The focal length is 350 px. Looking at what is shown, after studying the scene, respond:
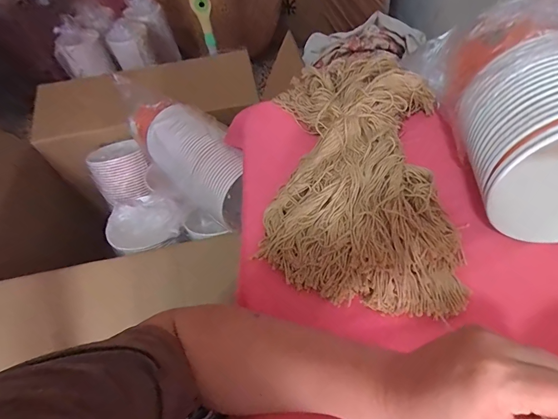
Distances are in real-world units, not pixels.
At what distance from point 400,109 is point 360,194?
0.556 feet

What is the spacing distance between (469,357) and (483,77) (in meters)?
0.315

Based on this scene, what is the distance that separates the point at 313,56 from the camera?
1.224 metres

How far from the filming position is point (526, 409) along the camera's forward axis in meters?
0.164

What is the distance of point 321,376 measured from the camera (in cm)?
24.9

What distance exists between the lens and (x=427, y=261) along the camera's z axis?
34.8 cm

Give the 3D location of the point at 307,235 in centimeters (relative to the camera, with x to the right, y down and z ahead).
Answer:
(3.2, 2.8, 38.2)

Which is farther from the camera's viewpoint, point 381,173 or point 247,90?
point 247,90

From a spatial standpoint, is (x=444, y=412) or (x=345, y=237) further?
(x=345, y=237)

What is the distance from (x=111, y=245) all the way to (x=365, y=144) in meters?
0.697

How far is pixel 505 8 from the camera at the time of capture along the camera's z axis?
0.403 meters

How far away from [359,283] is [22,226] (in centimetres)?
78.1

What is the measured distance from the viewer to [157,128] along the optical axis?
2.884 feet

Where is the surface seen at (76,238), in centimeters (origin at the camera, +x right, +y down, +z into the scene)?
(-46.2, 6.7, 86.8)

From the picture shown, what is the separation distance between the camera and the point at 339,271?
0.358m

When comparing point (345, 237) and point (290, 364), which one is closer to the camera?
point (290, 364)

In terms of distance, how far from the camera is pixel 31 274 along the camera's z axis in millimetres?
829

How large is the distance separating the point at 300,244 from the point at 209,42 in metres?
1.416

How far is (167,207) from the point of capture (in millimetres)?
862

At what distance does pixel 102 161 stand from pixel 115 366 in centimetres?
96.6

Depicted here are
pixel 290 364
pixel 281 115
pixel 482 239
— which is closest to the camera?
pixel 290 364

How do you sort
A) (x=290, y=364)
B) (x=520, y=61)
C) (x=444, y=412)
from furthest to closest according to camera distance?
(x=520, y=61)
(x=290, y=364)
(x=444, y=412)

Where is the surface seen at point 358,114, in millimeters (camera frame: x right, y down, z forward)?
(102, -121, 442)
